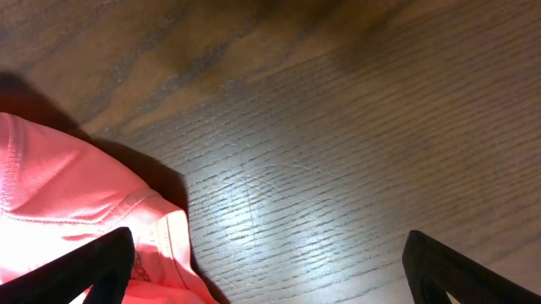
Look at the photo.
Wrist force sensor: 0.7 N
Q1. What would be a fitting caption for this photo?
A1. A piece of pinkish-red fabric lies at the edge of a dark wooden surface.

Q2. Let me know the depth of the spot at (357,25). No need to be exact.
A2. ~5 inches.

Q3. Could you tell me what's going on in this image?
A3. Two dark gripper tips reach in from the bottom corners over a brown wood-grain surface, with crumpled reddish-pink cloth lying at the lower left.

Q4. Estimate how far from the lens the spot at (93,134) is. No need to be exact.
A4. ~6 inches.

Q5. How far from the camera would you say the spot at (471,95) is? No need to be exact.
A5. ~6 inches.

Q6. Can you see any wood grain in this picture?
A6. Yes, on the brown surface.

Q7. what depth is the spot at (365,221) at
No need to be exact.
A7. ~7 inches.

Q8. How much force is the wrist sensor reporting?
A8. The wrist sensor is reporting 0.7 N.

